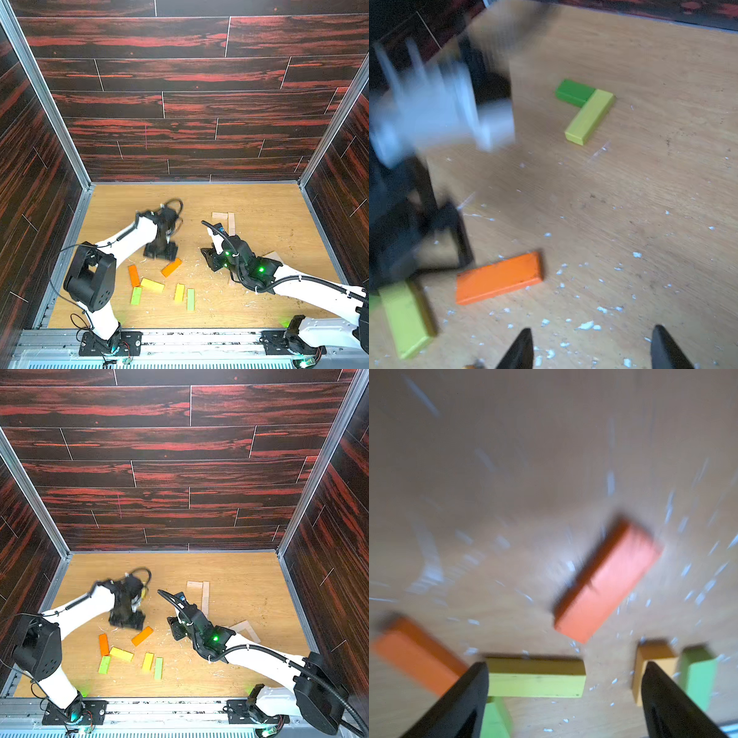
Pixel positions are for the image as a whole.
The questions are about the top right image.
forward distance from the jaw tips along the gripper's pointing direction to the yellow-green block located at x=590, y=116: 29.6 cm
